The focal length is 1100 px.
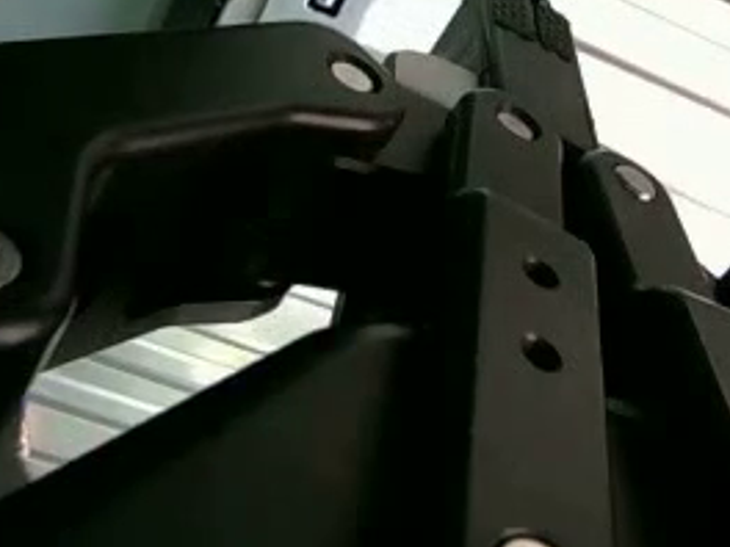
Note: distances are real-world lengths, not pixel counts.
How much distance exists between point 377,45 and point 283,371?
0.313m

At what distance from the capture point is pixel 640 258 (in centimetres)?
11.2

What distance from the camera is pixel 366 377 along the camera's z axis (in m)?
0.087

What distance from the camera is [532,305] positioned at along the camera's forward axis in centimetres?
9.0

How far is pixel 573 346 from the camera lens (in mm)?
88

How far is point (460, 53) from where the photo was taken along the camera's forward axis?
14.9cm

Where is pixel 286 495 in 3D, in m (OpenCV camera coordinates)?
(-0.005, 0.014, 0.075)

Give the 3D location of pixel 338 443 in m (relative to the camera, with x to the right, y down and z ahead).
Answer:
(-0.002, 0.012, 0.080)

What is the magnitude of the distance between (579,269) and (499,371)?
21 millimetres

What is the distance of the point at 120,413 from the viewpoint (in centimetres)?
51.8

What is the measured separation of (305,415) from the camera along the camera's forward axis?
0.081 metres

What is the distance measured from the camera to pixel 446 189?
109 mm

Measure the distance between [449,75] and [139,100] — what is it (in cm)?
5.2

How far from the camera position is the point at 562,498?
73 mm

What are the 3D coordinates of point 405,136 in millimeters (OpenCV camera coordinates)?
(4, -15, 116)

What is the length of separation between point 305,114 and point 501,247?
0.078 feet

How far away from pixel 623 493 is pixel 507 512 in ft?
0.069
